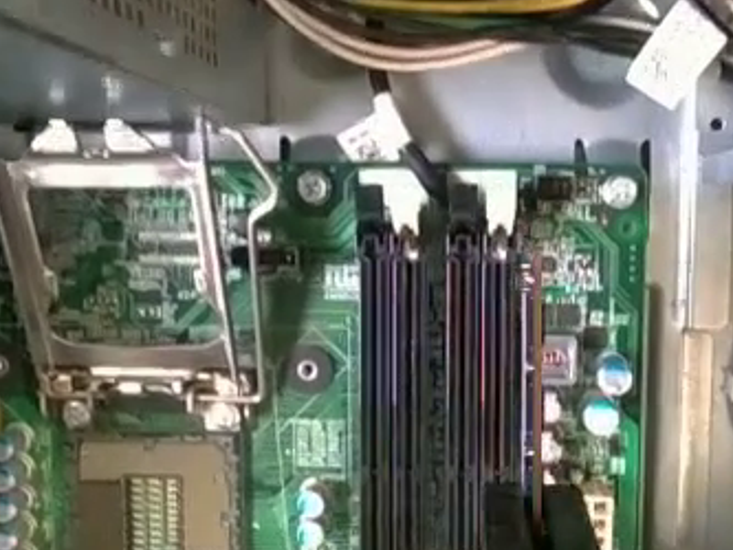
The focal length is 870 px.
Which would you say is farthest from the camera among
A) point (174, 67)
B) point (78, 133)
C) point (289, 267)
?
point (289, 267)

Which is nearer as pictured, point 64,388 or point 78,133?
point 78,133

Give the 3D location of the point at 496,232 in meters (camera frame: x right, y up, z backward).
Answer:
(0.029, 0.010, -0.192)

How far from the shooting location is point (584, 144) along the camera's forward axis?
8.19 inches

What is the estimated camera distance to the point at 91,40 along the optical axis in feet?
0.397

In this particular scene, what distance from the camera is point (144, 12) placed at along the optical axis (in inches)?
5.52

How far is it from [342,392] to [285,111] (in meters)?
0.070

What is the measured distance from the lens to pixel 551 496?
155 millimetres

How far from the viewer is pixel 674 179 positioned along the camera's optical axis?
20.4 centimetres

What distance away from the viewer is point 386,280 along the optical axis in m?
0.202

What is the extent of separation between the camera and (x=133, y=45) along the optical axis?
0.135 meters

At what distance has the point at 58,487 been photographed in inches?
8.65

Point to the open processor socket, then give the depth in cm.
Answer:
(152, 518), 21.8 cm

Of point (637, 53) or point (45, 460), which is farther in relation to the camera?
point (45, 460)

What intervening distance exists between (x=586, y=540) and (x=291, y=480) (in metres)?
0.097

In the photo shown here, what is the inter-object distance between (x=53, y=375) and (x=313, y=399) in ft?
0.199

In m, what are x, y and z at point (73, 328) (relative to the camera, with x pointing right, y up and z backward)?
(-0.068, -0.013, -0.215)

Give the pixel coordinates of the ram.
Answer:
(535, 375)

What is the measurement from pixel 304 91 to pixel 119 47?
87 millimetres
